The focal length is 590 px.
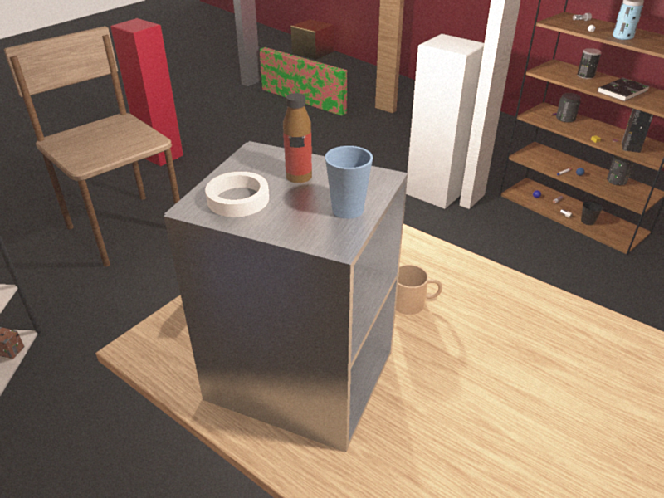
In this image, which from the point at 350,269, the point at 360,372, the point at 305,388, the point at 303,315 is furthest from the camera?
the point at 360,372

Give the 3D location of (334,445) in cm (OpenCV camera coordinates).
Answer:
(0.5, 36.9, 110.6)

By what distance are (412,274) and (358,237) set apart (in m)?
0.575

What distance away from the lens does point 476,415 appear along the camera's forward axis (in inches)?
46.11

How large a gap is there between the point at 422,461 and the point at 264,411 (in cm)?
31.3

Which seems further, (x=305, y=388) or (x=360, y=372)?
(x=360, y=372)

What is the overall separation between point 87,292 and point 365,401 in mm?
1647

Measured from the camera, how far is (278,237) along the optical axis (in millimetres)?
880

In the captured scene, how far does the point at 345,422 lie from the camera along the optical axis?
41.39 inches

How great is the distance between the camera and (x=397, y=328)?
1.364 metres

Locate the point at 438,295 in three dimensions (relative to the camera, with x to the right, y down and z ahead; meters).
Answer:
(0.256, 0.110, 1.410)

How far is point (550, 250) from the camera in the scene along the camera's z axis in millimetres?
2647

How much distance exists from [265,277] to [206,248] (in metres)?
0.106

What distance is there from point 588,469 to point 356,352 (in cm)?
49.4

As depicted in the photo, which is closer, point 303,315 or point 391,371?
point 303,315

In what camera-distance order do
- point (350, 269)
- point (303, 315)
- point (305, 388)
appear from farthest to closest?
point (305, 388) → point (303, 315) → point (350, 269)

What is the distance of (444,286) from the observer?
4.854ft

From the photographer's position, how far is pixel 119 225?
280.5cm

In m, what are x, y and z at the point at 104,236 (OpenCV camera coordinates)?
(-1.055, -0.056, 2.731)

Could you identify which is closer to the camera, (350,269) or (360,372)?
(350,269)

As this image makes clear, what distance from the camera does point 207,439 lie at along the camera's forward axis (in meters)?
1.130

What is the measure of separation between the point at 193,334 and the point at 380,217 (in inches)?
16.49

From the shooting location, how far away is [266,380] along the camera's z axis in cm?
107.3
